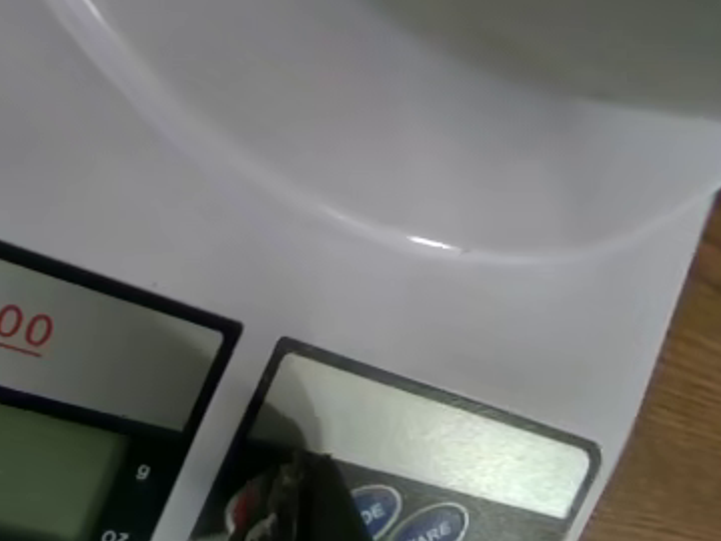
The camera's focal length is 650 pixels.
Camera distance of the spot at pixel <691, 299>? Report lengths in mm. 163
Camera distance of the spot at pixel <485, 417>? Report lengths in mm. 111
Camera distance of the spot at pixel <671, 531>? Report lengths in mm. 169
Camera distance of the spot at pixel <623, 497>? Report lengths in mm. 160
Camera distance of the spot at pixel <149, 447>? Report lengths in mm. 88
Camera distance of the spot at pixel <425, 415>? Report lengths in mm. 106
